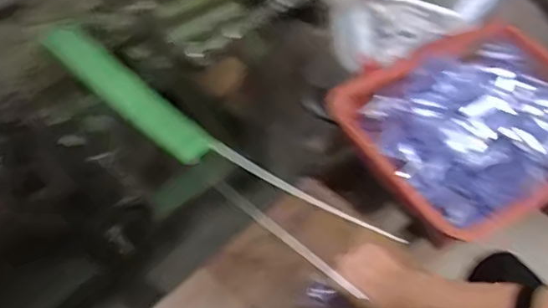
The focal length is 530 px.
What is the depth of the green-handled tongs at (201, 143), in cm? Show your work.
Endpoints: (68, 26), (402, 243)
True size ~ 40.9 cm
Apparent size = sqrt((402 - 68)**2 + (243 - 26)**2) = 398 px
Distance = focal length * true size / apparent size = 530 * 40.9 / 398 = 54.5 cm
